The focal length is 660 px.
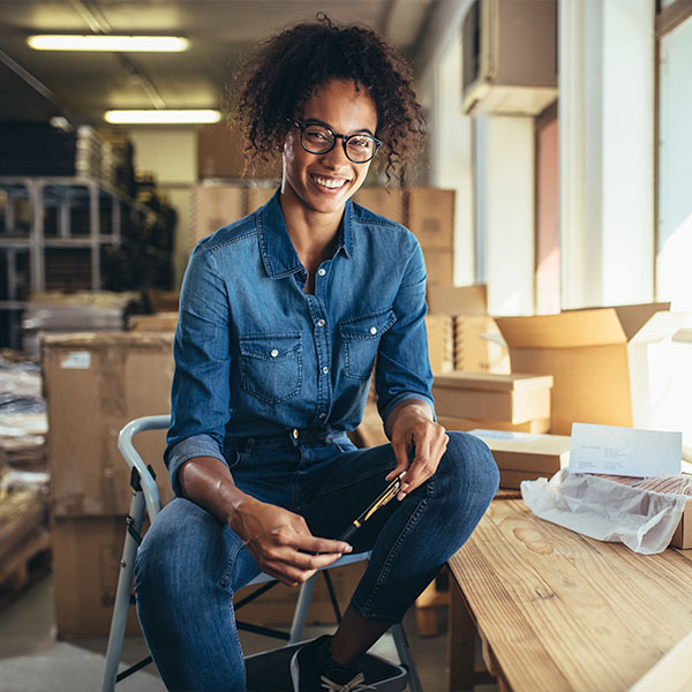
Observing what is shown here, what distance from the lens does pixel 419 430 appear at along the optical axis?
107 cm

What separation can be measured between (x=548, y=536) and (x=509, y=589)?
25 cm

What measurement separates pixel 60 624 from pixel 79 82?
20.3ft

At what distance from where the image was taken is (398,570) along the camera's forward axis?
1014 millimetres

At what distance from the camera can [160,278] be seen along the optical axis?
8.14 meters

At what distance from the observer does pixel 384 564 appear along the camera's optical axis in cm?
102

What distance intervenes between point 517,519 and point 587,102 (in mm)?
1457

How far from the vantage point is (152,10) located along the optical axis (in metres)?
4.92

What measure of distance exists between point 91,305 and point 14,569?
2673 millimetres

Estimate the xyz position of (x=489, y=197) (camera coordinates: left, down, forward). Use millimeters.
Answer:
(-774, -798, 3557)

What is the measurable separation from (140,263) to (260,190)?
3.75 metres

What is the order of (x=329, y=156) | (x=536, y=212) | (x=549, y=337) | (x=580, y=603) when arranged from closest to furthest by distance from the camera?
(x=580, y=603)
(x=329, y=156)
(x=549, y=337)
(x=536, y=212)

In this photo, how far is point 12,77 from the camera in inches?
259

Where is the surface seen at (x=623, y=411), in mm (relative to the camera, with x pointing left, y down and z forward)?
(-681, 160, 1621)

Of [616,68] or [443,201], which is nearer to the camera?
[616,68]

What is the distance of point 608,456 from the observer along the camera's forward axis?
1.27 metres

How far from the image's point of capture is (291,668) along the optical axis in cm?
104

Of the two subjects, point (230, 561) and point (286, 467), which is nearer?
point (230, 561)

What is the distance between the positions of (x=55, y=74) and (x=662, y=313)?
22.0 ft

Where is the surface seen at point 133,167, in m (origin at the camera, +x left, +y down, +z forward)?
(2.29, -1.91, 7.09)

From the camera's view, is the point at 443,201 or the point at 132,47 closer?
the point at 443,201

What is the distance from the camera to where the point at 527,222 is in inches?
140

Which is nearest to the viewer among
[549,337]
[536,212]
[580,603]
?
[580,603]
